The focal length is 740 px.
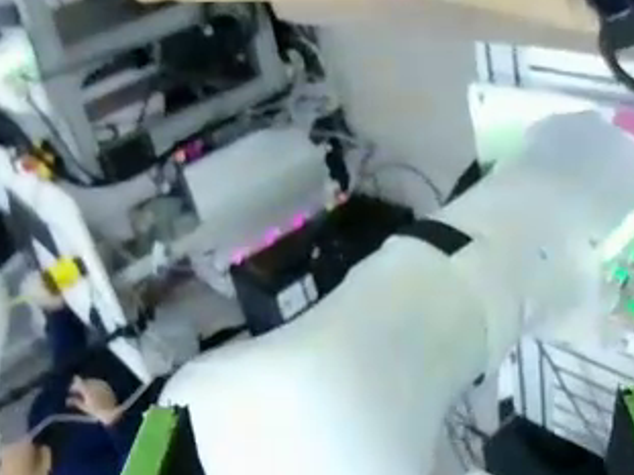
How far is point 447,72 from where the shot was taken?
1795 mm

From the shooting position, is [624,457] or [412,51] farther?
[412,51]

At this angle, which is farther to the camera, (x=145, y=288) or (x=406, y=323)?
(x=145, y=288)

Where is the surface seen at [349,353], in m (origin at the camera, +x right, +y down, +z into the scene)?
(0.017, 0.060, 0.384)

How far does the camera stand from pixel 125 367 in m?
2.311

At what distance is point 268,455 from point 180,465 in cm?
22.8

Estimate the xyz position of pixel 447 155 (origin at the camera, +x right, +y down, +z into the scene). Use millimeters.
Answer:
(344, -216, 1939)

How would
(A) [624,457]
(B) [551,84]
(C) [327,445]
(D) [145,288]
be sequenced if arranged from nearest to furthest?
(A) [624,457] < (C) [327,445] < (B) [551,84] < (D) [145,288]

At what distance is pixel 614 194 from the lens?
0.519 metres

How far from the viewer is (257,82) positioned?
212.9 cm

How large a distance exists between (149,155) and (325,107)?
0.541 meters

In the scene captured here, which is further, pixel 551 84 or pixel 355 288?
pixel 551 84

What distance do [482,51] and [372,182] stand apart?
162.9 centimetres

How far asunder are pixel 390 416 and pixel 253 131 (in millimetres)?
1913

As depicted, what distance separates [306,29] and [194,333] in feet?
3.617

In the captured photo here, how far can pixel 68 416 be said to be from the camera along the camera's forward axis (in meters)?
2.228

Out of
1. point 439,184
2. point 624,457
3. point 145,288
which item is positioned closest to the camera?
point 624,457

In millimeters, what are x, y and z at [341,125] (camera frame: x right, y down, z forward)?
(72, -336, 2215)

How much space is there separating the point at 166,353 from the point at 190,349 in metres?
0.152

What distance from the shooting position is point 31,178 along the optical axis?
2160 millimetres

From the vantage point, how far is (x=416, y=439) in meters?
0.372

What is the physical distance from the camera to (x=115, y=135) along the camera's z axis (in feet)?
6.456

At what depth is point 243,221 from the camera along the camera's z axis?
2256 mm
